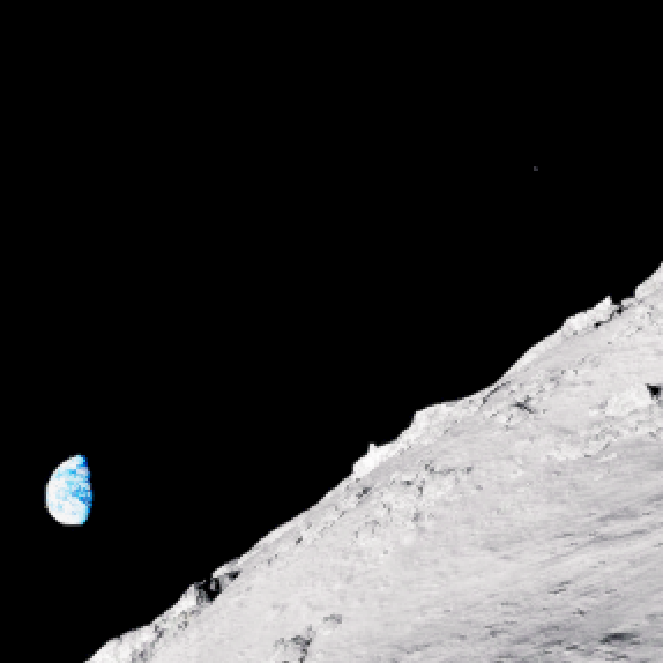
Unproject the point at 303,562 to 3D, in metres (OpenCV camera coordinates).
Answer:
(-1.50, 14.46, 46.93)

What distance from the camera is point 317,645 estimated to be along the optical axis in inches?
1348

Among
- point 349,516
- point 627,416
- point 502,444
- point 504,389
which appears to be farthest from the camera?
point 504,389

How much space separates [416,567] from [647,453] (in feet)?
39.8

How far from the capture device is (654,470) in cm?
3063

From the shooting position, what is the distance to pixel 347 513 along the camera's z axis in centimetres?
5009

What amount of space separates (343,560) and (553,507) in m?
14.1

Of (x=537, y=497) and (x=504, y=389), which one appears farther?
(x=504, y=389)

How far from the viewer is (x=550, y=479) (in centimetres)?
3585

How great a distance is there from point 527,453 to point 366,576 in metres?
10.9

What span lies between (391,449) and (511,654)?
4356cm

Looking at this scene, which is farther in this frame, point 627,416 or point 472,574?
point 627,416

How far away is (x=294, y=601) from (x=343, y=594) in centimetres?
450

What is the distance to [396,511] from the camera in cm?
4321

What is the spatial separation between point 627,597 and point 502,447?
76.6ft

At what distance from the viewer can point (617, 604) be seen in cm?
1961

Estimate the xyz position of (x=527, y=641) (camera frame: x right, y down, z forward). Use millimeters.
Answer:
(5709, 8877, 21071)

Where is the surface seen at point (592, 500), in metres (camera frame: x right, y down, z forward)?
(11.42, 7.33, 31.46)

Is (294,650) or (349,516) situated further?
(349,516)

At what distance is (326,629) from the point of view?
34977 millimetres

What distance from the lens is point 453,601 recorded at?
1178 inches

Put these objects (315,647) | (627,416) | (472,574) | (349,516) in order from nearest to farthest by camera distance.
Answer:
(472,574) < (315,647) < (627,416) < (349,516)

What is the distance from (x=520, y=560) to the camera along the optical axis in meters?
29.7
